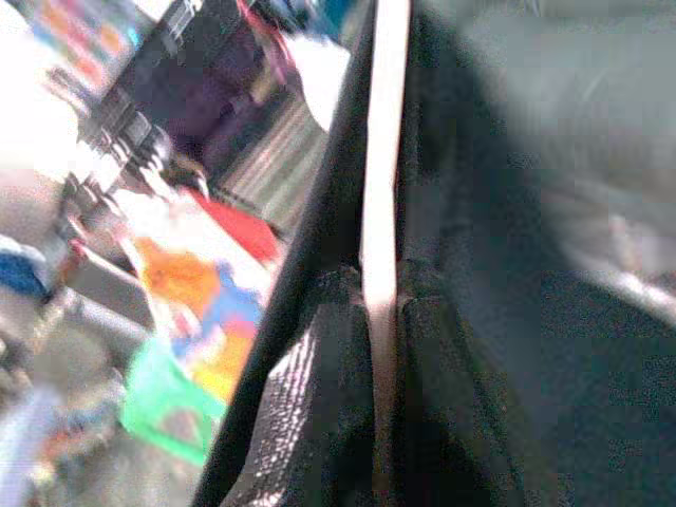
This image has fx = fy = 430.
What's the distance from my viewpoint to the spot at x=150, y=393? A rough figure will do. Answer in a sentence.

That's 43 in.

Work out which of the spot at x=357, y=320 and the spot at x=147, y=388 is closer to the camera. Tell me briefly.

Closer: the spot at x=357, y=320

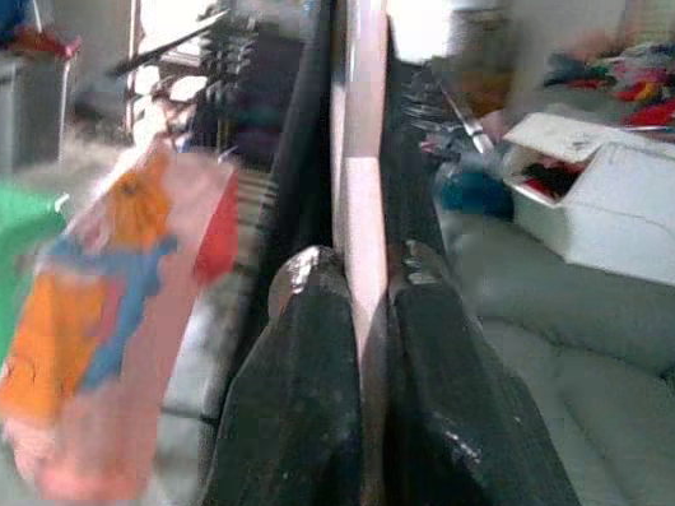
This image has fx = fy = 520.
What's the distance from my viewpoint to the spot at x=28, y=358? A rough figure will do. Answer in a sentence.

That's 23 in.

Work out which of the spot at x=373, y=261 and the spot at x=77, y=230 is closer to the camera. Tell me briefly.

Closer: the spot at x=373, y=261

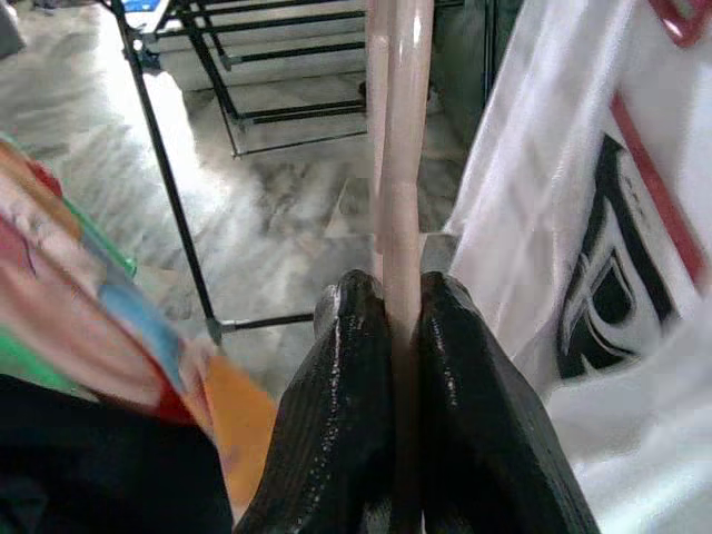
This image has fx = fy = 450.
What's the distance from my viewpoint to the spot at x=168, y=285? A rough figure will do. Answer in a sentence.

That's 42 in.

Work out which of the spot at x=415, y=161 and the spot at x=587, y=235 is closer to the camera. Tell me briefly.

Closer: the spot at x=415, y=161

